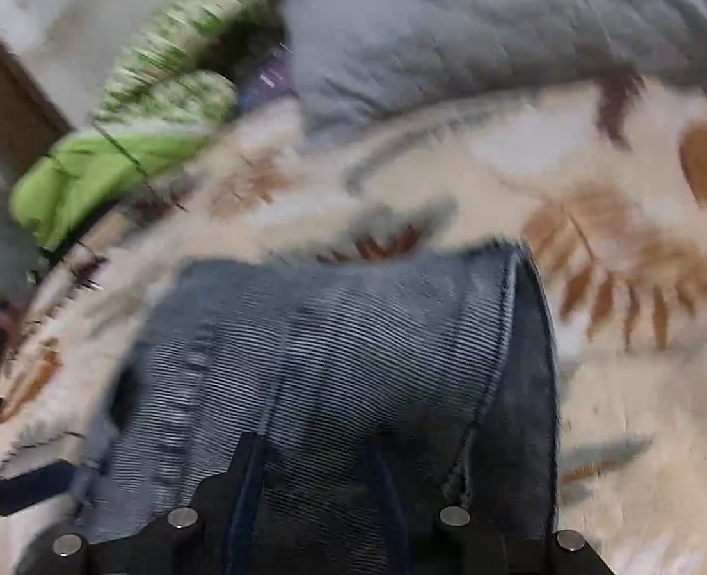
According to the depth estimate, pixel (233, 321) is 15.1 cm from the camera.
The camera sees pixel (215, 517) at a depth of 7.0 cm.
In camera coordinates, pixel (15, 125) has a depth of 74.0 cm.
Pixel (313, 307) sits 13.6 cm from the camera.
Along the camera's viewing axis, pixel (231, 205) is 40.4 cm out.
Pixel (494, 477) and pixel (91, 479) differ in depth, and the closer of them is pixel (494, 477).
